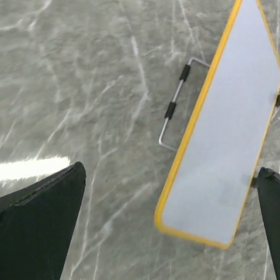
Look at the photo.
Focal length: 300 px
Which way is the whiteboard located at (226, 127), left or right of the gripper jaws? right
Approach-axis distance from fingertips to the whiteboard located at (226, 127), please. 15.7 cm
